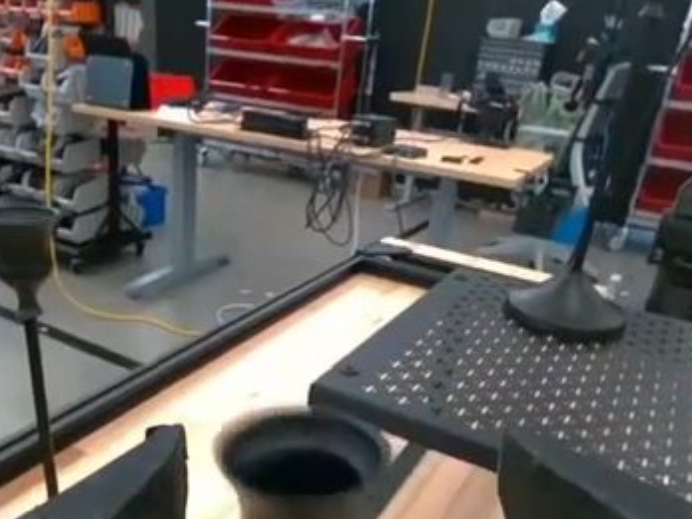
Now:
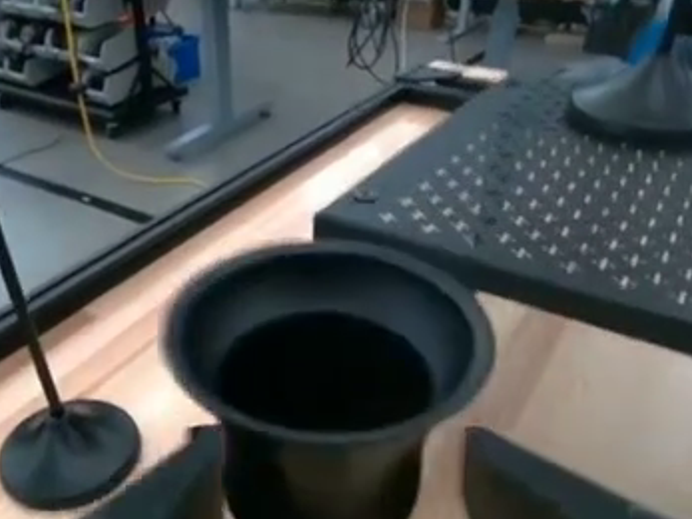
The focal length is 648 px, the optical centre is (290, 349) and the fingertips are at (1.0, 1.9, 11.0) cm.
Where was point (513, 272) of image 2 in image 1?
[472, 440]
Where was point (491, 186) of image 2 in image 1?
[448, 367]
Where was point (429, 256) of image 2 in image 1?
[404, 425]
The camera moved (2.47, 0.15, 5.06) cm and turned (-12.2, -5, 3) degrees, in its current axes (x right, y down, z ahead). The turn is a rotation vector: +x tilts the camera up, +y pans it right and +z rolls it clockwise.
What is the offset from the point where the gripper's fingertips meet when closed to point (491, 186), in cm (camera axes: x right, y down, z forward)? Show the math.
Same point in image 1: (448, 367)
Lens distortion: small
With the camera's turn undone = (448, 367) rotated by (12.2, 5, -3) degrees = (510, 216)
Shift in y = 216 - 186 = 30 px
Pixels from centre = 216 - 349 = -133 px
Depth = (focal length · move down - pixels from centre · move ahead) / shift = (648 · 0.15 - (-133) · 5.06) / 30 = (97.2 - (-672.98)) / 30 = 770.18 / 30 = 25.7 cm
Right of the camera = (x - centre x) · depth / focal length = (491 - 290) · 25.7 / 648 = 8.0 cm
Down from the camera = (y - centre y) · depth / focal length = (186 - 349) · 25.7 / 648 = -6.5 cm
Offset = (right, down, depth) - fingertips = (8.0, -6.5, 25.7) - (1.0, 1.9, 11.0) = (7.0, -8.4, 14.7) cm
Between the fingers? no
